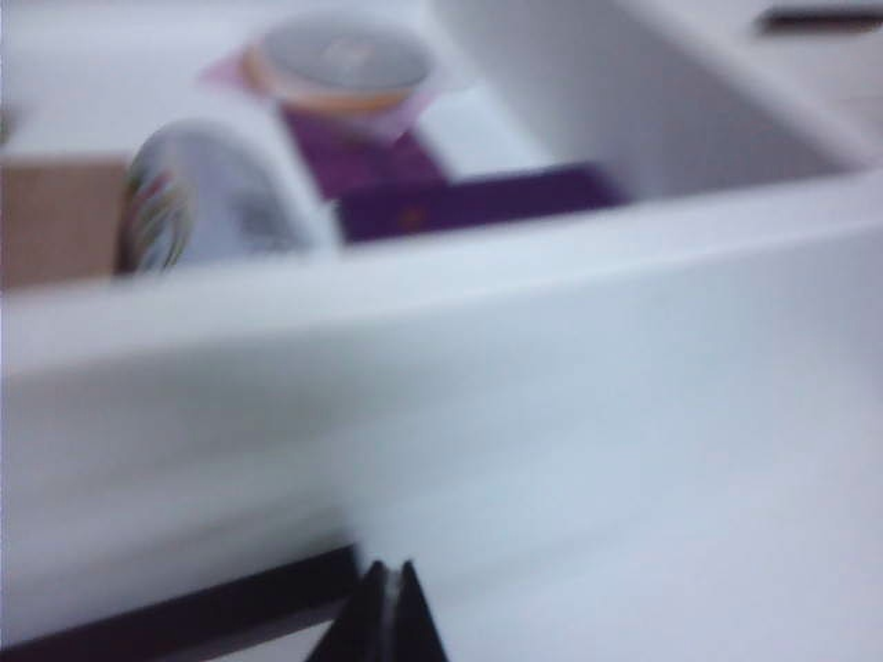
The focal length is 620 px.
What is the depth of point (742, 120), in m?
0.26
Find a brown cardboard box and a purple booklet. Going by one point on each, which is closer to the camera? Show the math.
Brown cardboard box: at (62, 206), depth: about 26.0 cm
Purple booklet: at (393, 210), depth: about 32.0 cm
Depths: 26.0 < 32.0
Answer: brown cardboard box
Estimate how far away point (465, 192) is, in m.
0.34
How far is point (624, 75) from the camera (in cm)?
31.9
